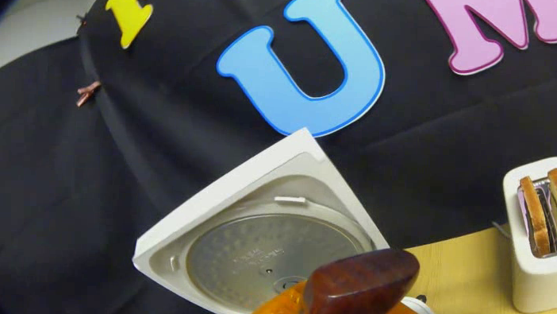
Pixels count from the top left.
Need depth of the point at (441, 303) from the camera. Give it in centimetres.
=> 30.4 centimetres
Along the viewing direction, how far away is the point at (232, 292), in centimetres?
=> 24.5 centimetres
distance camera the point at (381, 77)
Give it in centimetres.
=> 42.6 centimetres
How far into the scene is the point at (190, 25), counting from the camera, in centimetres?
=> 47.2 centimetres
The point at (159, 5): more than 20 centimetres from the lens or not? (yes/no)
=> yes
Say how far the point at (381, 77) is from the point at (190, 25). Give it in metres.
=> 0.428 metres
